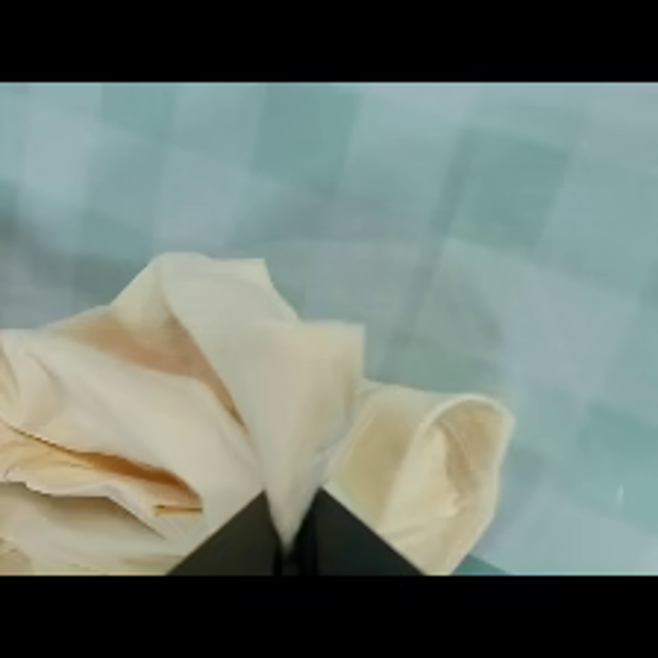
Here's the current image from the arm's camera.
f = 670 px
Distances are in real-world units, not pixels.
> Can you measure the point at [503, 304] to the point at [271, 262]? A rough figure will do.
about 4 inches
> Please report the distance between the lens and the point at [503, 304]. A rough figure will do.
about 10 inches
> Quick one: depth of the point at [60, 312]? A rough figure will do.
about 13 inches
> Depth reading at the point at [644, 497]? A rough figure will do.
about 10 inches
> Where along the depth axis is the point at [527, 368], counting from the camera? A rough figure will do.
about 10 inches
